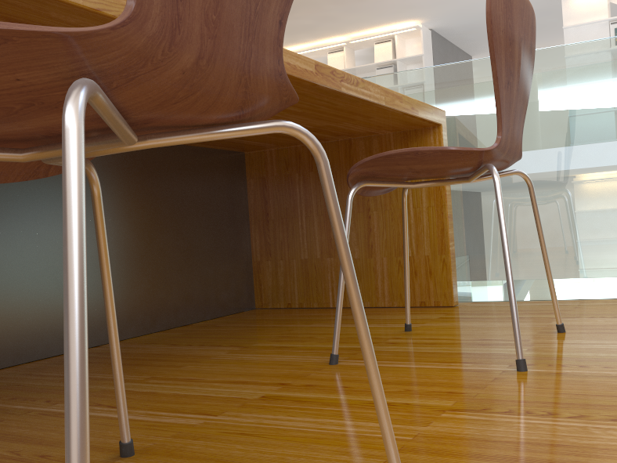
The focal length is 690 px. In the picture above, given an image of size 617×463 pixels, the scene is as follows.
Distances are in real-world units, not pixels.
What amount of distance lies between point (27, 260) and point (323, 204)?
3.28 ft

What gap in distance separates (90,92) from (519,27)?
108 cm

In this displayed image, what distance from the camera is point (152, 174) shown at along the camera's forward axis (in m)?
2.04

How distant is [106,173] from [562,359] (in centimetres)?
125

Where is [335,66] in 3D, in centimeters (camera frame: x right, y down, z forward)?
(36, -220, 925)

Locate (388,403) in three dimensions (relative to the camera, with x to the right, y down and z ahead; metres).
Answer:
(0.12, 0.25, 1.02)

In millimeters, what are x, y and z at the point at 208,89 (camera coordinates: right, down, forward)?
(-76, -108, 532)

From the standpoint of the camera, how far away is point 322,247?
2.33m

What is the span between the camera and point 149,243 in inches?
79.2

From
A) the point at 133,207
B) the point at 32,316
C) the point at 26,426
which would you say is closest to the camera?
the point at 26,426

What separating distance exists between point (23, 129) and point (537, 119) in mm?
1837

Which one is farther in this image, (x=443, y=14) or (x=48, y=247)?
(x=443, y=14)

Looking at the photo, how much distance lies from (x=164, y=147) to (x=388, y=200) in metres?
0.72

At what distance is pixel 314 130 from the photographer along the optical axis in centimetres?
205

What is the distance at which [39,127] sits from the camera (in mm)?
540

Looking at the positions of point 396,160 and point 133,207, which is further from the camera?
point 133,207

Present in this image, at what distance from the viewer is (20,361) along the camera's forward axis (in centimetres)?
161

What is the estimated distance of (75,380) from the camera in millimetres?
358

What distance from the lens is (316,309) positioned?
231 centimetres

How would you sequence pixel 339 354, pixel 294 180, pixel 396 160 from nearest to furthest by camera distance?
pixel 396 160, pixel 339 354, pixel 294 180

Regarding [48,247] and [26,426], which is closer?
[26,426]

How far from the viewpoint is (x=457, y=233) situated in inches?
87.6

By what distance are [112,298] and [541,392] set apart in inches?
24.8
